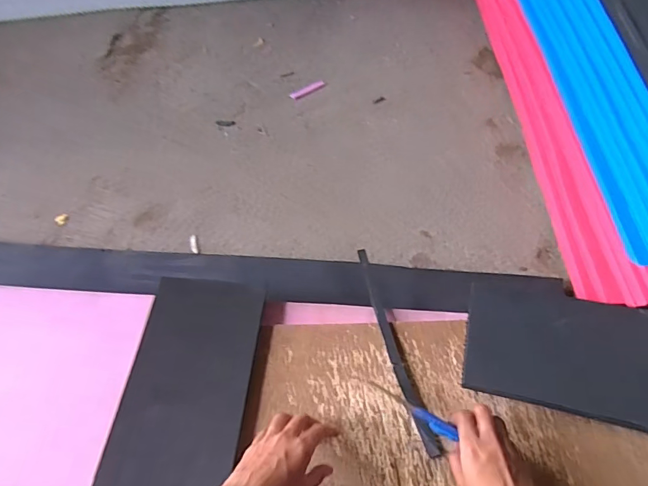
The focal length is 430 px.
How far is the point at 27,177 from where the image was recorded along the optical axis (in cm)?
87.3

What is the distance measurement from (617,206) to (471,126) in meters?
0.377

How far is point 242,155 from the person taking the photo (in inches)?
34.34

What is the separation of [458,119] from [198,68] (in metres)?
0.619

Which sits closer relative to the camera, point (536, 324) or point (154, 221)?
point (536, 324)

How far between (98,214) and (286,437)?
24.03 inches

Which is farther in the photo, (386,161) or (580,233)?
(386,161)

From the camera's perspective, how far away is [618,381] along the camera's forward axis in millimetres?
489

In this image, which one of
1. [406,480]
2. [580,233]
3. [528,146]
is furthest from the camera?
[528,146]

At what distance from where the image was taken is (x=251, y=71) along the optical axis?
101.7 cm

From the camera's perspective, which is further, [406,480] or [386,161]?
[386,161]

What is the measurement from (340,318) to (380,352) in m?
0.070

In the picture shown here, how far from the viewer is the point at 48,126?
963 mm

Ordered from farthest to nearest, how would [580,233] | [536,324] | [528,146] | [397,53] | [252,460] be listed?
[397,53], [528,146], [580,233], [536,324], [252,460]

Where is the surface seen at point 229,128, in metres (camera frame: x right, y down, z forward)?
(-0.199, -0.243, 0.914)

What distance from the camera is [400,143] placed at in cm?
86.0

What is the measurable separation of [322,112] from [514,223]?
45.3 cm

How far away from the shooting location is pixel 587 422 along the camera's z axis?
18.96 inches

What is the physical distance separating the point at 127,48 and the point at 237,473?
108.9cm

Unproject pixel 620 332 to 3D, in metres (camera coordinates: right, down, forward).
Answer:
(0.350, 0.106, 0.511)

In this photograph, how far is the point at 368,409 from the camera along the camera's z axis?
51.0 centimetres

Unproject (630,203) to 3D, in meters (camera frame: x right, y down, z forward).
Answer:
(0.372, -0.049, 0.525)

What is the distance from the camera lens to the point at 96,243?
775mm
